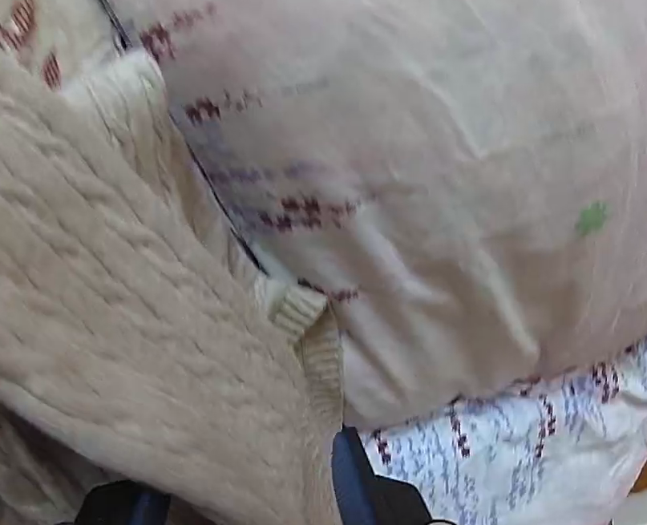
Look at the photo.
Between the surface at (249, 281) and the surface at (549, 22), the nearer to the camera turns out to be the surface at (549, 22).
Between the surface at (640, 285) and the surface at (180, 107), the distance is 31 centimeters.
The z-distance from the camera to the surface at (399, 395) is 32 centimeters.
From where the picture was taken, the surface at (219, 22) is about 17 centimeters away.
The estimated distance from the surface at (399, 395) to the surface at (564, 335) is 13 centimeters.
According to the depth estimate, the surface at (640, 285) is 29 centimeters from the camera.
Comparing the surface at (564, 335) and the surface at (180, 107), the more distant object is the surface at (564, 335).
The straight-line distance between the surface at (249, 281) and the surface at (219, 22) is 13 centimeters.
